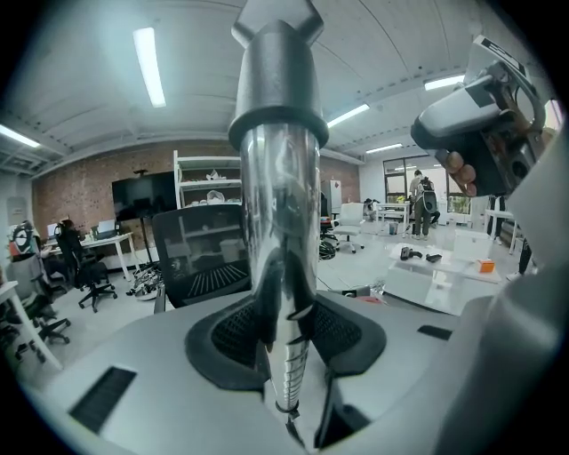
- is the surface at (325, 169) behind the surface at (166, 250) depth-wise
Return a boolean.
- True
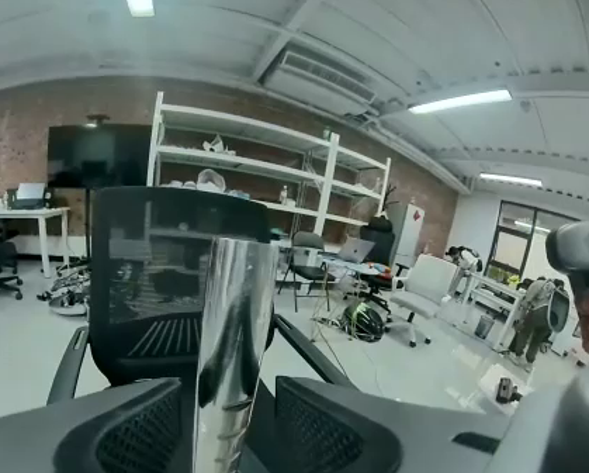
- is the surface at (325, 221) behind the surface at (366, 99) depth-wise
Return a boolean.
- True
